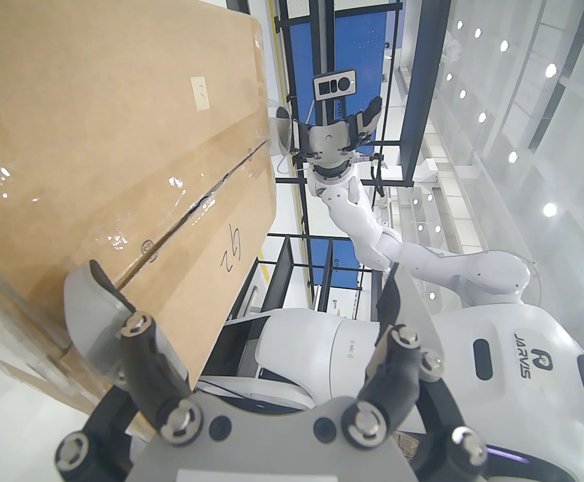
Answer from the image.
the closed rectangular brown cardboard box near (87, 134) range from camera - 9.4 cm
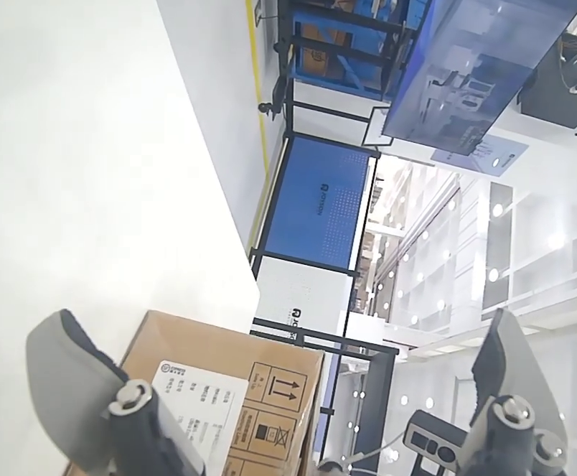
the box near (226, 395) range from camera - 26.8 cm
